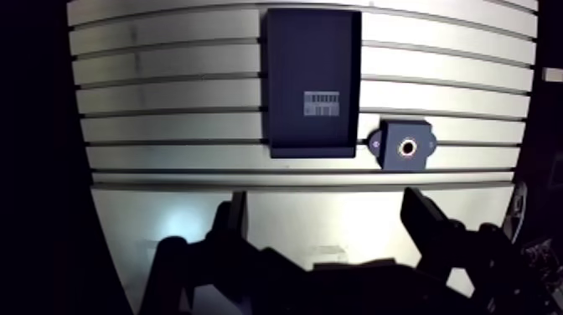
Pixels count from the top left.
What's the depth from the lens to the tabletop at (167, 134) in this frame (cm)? Approximately 48.1 centimeters.
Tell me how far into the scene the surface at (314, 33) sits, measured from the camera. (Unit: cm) Approximately 41.3 centimeters.
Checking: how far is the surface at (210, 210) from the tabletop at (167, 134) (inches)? Approximately 5.6 inches.
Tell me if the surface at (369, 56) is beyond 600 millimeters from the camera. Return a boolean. False
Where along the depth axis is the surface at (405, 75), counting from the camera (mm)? Approximately 438 millimeters.
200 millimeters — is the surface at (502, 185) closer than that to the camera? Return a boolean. False
